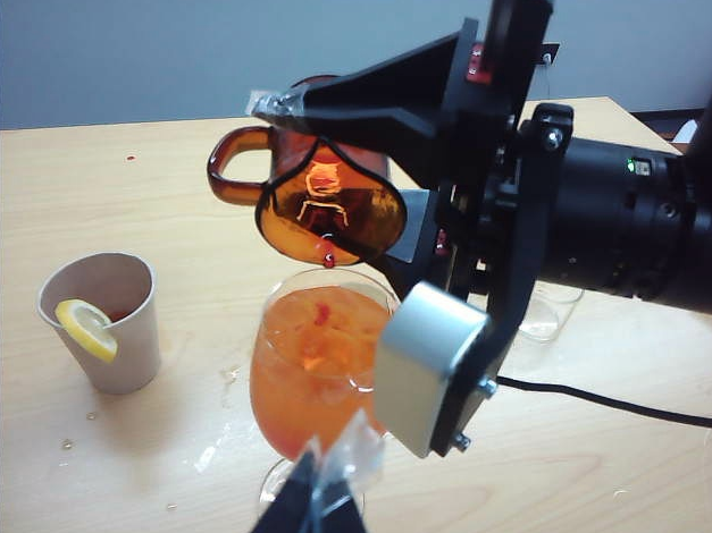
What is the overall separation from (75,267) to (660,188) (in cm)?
37.2

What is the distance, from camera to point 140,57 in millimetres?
1653

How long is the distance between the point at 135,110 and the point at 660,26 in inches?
88.27

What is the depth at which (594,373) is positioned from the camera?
0.475m

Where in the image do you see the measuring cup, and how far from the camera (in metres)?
(326,193), 0.210 metres

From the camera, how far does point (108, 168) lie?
24.32 inches

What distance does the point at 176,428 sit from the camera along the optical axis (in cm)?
39.6

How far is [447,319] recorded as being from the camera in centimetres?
14.0

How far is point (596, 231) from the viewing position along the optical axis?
0.593ft

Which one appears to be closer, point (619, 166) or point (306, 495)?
point (306, 495)

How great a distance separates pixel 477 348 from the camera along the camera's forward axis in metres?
0.137

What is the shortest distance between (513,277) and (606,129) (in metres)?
0.800

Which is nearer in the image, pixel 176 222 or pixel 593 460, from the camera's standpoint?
pixel 593 460

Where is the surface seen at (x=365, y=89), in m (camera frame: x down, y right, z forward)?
(-0.066, 0.003, 0.193)

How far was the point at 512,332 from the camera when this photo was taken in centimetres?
14.3

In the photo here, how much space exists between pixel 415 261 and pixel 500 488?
248mm

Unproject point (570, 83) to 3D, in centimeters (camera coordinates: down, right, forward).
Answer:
(-84.1, 98.4, 235.4)

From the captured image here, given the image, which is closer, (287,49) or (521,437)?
(521,437)

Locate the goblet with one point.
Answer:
(319, 370)
